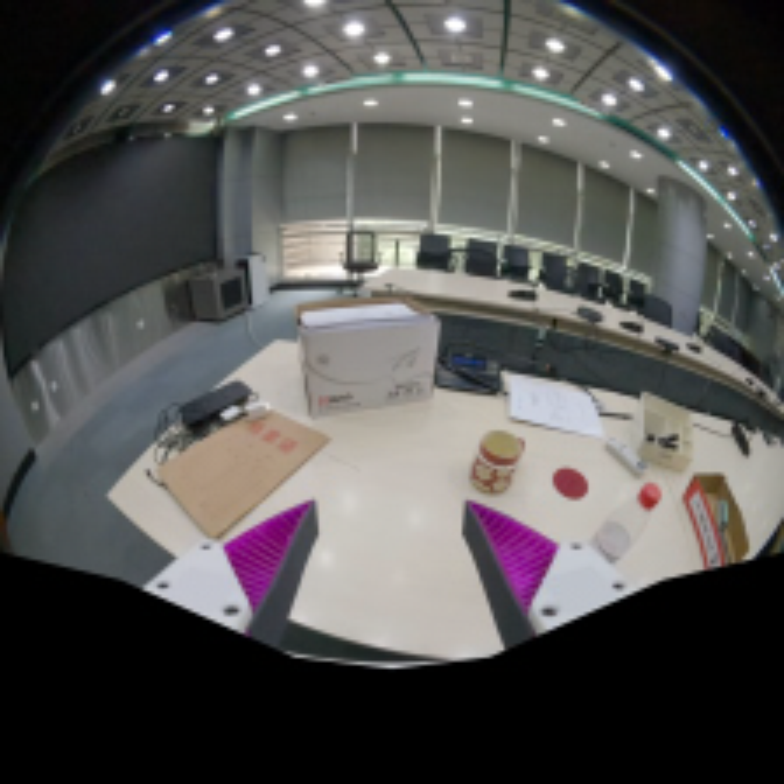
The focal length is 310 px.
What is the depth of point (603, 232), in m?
4.19
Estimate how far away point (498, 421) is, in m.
0.73
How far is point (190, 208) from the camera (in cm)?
274.3
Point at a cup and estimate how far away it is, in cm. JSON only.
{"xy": [498, 456], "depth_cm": 50.0}
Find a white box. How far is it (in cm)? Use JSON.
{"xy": [365, 358], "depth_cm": 67.8}
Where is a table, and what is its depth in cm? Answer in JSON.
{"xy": [369, 491], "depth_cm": 53.9}
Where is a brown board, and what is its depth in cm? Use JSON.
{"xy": [239, 467], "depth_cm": 55.2}
